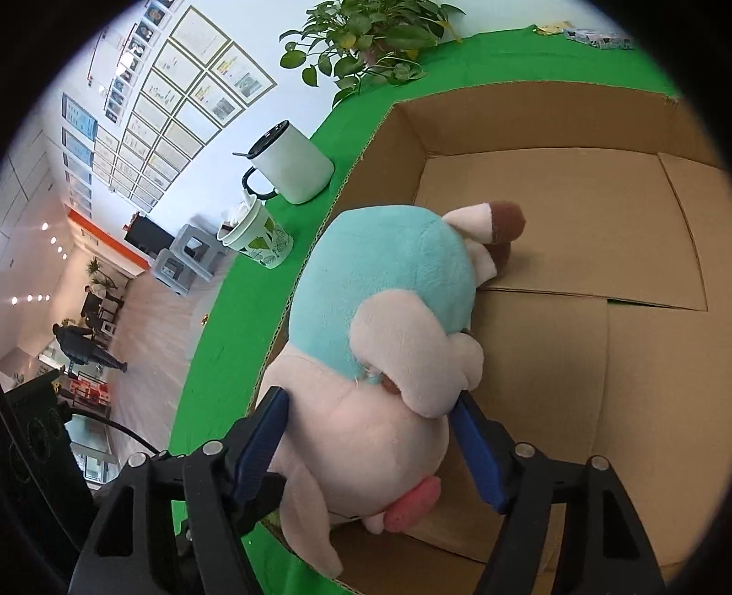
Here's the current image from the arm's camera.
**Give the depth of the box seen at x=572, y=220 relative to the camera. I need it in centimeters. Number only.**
15.6

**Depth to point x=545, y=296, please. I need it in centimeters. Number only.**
15.0

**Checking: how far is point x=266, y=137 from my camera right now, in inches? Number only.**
12.6

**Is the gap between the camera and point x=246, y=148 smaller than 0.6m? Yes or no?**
no

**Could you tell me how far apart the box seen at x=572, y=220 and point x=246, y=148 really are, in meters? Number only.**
1.635

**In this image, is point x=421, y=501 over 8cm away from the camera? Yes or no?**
yes

